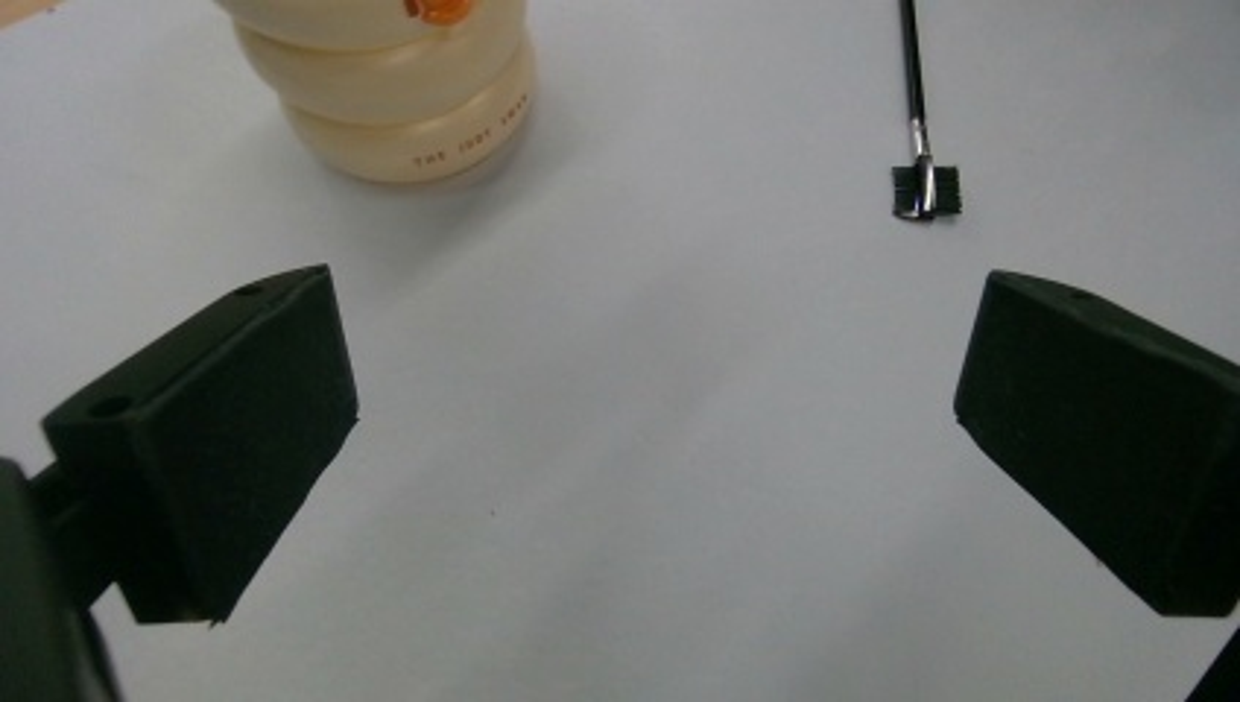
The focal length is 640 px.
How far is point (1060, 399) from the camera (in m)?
0.075
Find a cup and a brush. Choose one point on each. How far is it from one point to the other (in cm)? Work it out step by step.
Cup: at (393, 92), depth ≈ 21.0 cm
Brush: at (919, 133), depth ≈ 27.0 cm
Offset across the image ≈ 20.3 cm
Depth offset = 27.0 − 21.0 = 6.0 cm
Straight-line distance = √(offset across the image² + depth offset²) = √(20.3² + 6.0²) = 21.2 cm
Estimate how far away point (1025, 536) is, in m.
0.206
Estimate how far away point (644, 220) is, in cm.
25.3
